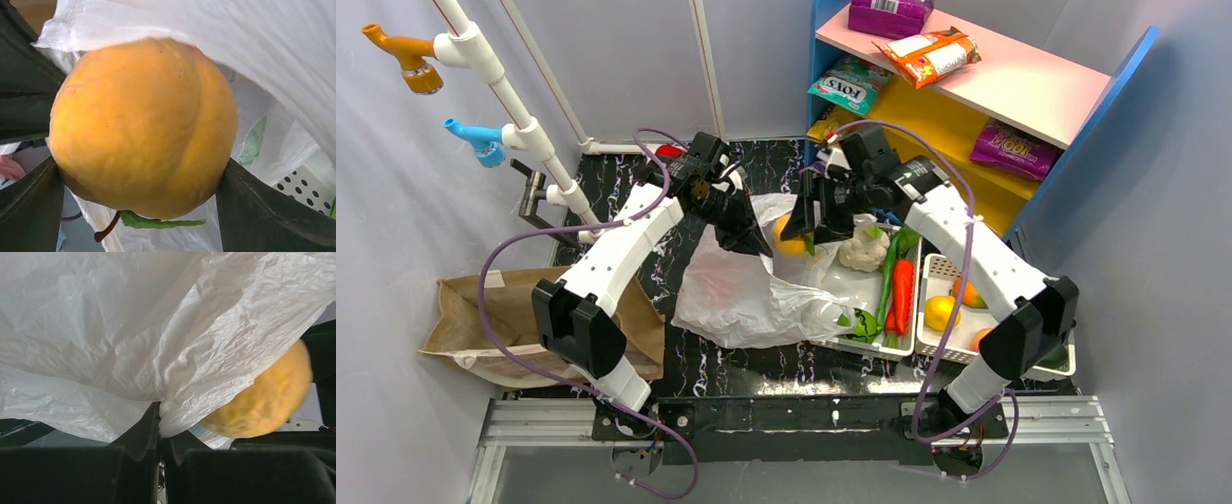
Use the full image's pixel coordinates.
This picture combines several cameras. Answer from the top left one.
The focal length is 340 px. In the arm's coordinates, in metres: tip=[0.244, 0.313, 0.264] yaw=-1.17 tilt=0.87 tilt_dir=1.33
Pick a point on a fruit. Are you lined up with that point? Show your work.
Fruit: at (142, 129)
Going straight down, the gripper lands at: (142, 160)
Offset right in the image ~ 0.020 m
Offset up in the image ~ 0.029 m
Image right, in the arm's axes = (cos(yaw), sin(yaw)) = (cos(-1.17), sin(-1.17)) = (0.390, -0.921)
Image up, in the arm's axes = (-sin(yaw), cos(yaw)) = (0.921, 0.390)
Move = offset right * image right + offset up * image up = 0.020 * (0.390, -0.921) + 0.029 * (0.921, 0.390) = (0.035, -0.007) m
Goal = tip + move = (0.244, 0.313) + (0.035, -0.007) = (0.279, 0.306) m
Length of the move = sqrt(0.035**2 + (-0.007)**2) = 0.036 m
Lined up (within 0.02 m)? 0.036 >= 0.02, so no
